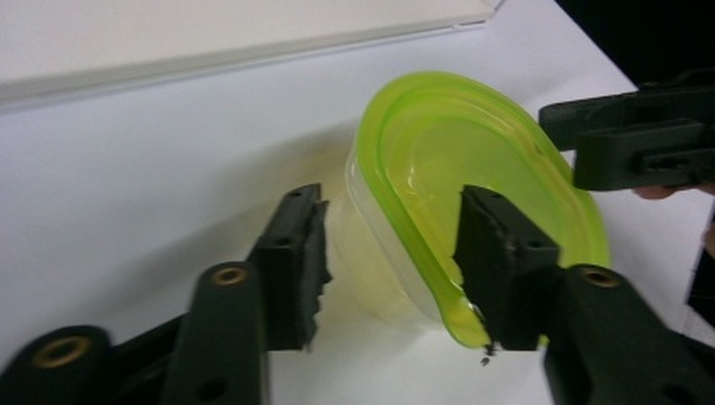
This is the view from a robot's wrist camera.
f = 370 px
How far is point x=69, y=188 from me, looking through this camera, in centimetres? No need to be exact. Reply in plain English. The depth is 13 cm.
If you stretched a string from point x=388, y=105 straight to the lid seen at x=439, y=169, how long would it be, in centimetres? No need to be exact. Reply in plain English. It comes to 3 cm.
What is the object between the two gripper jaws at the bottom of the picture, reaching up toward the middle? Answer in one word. Container
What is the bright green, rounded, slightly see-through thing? A plastic lid
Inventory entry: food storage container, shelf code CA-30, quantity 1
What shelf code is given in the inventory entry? The shelf code is CA-30.
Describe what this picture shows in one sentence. A black gripper is reaching around a clear plastic container with a bright green lid, tilted on its side on a white surface.
